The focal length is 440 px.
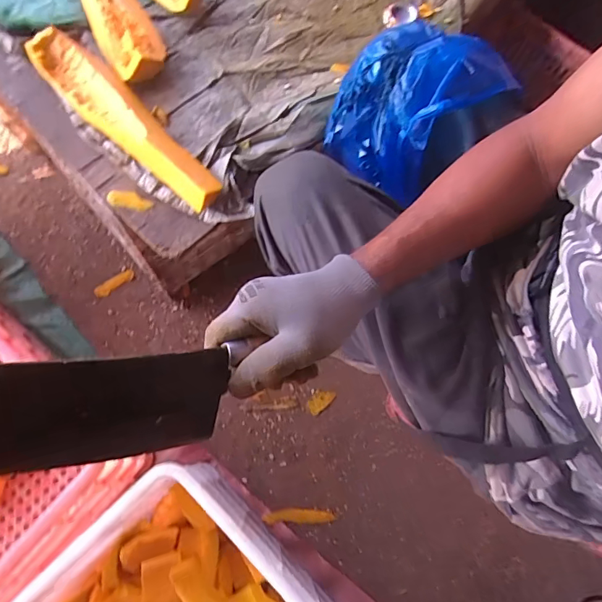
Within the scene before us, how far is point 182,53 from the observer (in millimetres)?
691

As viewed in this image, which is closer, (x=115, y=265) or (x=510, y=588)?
(x=510, y=588)

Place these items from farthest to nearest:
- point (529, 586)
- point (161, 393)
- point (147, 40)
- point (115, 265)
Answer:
point (115, 265), point (529, 586), point (147, 40), point (161, 393)

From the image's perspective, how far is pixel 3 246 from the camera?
0.919 m

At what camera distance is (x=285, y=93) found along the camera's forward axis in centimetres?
68.1

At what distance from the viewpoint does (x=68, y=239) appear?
959 millimetres

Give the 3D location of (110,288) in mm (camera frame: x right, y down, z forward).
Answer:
(-404, -26, 923)

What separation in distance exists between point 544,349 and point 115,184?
56.7 cm

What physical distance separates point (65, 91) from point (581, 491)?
2.637ft

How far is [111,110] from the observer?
61.6 cm

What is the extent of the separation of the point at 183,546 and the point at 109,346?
0.412 metres

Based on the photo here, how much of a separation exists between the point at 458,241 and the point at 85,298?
79.2 cm

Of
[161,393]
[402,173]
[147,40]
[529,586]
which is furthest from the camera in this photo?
[529,586]

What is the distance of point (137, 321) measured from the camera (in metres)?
0.899

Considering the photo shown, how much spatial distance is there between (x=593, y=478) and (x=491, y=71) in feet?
1.453

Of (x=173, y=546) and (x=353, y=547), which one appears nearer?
(x=173, y=546)

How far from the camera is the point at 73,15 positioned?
2.228 ft

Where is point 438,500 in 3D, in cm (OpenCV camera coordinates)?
(26.1, 37.9, 82.8)

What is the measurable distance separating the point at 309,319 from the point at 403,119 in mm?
325

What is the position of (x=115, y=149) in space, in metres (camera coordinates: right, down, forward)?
(-0.264, -0.217, 0.623)

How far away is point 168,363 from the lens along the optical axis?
29.4 cm

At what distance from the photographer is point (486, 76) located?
1.661 feet
